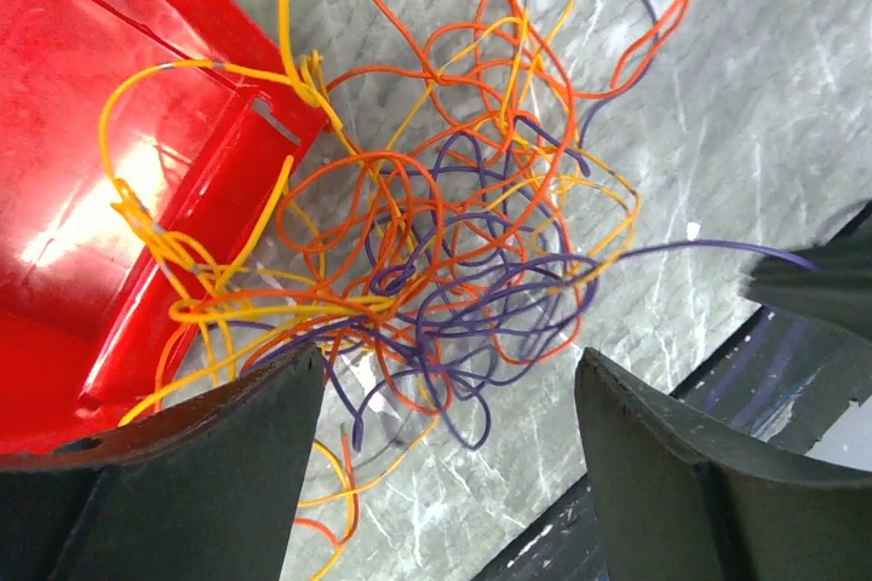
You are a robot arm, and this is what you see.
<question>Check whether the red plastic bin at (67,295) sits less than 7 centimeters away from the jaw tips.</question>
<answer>No</answer>
